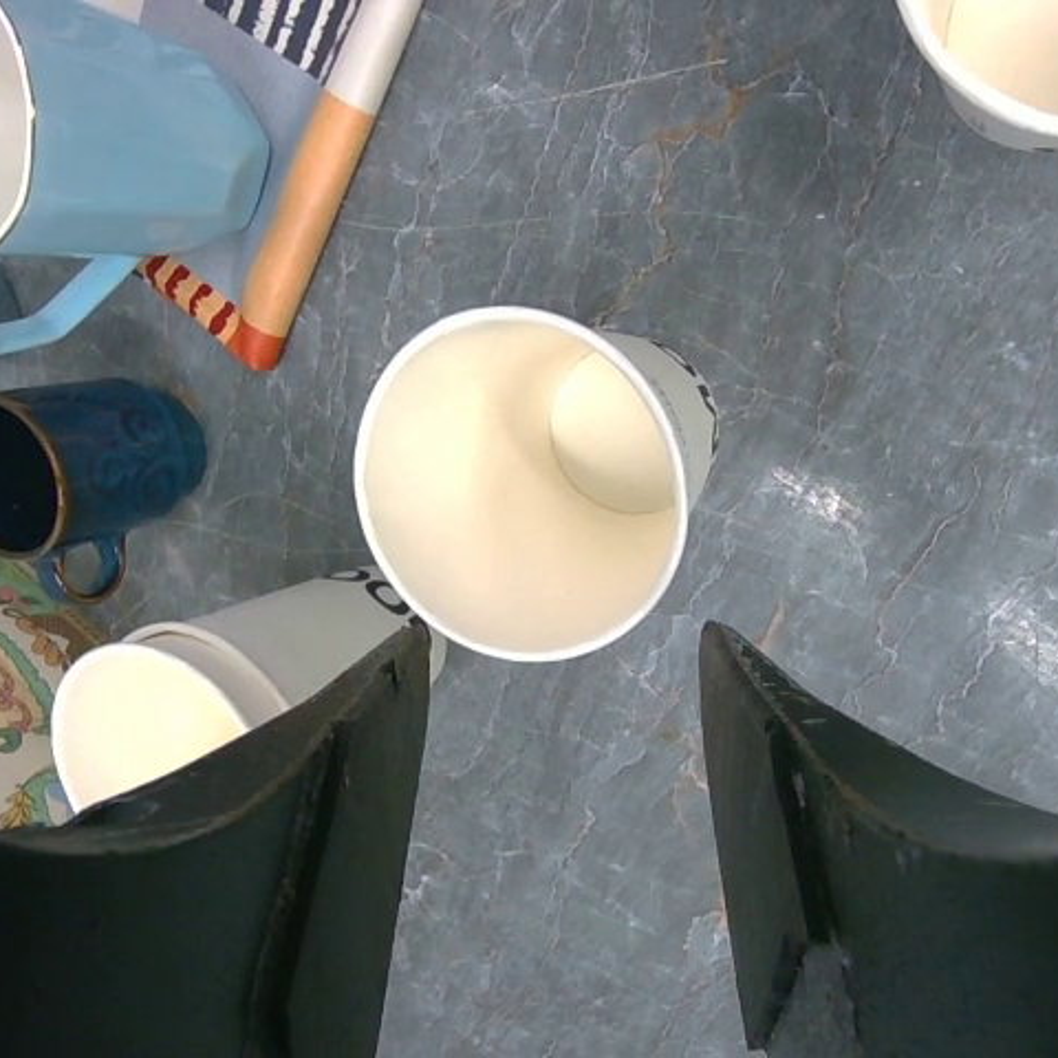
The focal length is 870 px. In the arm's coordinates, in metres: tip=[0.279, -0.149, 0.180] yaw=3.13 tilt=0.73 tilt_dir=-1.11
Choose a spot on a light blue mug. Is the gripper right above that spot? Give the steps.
Light blue mug: at (54, 131)
Where the gripper would land: (662, 554)
Error right in the picture ≈ -0.173 m
Error up in the picture ≈ 0.105 m
Picture right, in the arm's axes = (cos(yaw), sin(yaw)) = (cos(3.13), sin(3.13)) = (-1.000, 0.012)
Picture up, in the arm's axes = (-sin(yaw), cos(yaw)) = (-0.012, -1.000)
Move = error right × picture right + error up × picture up = -0.173 × (-1.000, 0.012) + 0.105 × (-0.012, -1.000) = (0.172, -0.107) m
New position = tip + move = (0.279, -0.149) + (0.172, -0.107) = (0.451, -0.256) m
Distance to move = √(0.172² + (-0.107)²) = 0.203 m
Lined up (within 0.02 m)? 0.203 ≥ 0.02, so no
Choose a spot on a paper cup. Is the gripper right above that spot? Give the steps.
Paper cup: at (532, 457)
Where the gripper would land: (662, 554)
Error right in the picture ≈ -0.072 m
Error up in the picture ≈ 0.006 m
Picture right, in the arm's axes = (cos(yaw), sin(yaw)) = (cos(3.13), sin(3.13)) = (-1.000, 0.012)
Picture up, in the arm's axes = (-sin(yaw), cos(yaw)) = (-0.012, -1.000)
Move = error right × picture right + error up × picture up = -0.072 × (-1.000, 0.012) + 0.006 × (-0.012, -1.000) = (0.072, -0.007) m
New position = tip + move = (0.279, -0.149) + (0.072, -0.007) = (0.351, -0.156) m
Distance to move = √(0.072² + (-0.007)²) = 0.072 m
Lined up (within 0.02 m)? 0.072 ≥ 0.02, so no
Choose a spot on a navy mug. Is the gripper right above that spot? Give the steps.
Navy mug: at (122, 450)
Where the gripper would land: (662, 554)
Error right in the picture ≈ -0.233 m
Error up in the picture ≈ 0.005 m
Picture right, in the arm's axes = (cos(yaw), sin(yaw)) = (cos(3.13), sin(3.13)) = (-1.000, 0.012)
Picture up, in the arm's axes = (-sin(yaw), cos(yaw)) = (-0.012, -1.000)
Move = error right × picture right + error up × picture up = -0.233 × (-1.000, 0.012) + 0.005 × (-0.012, -1.000) = (0.233, -0.008) m
New position = tip + move = (0.279, -0.149) + (0.233, -0.008) = (0.512, -0.157) m
Distance to move = √(0.233² + (-0.008)²) = 0.233 m
Lined up (within 0.02 m)? 0.233 ≥ 0.02, so no
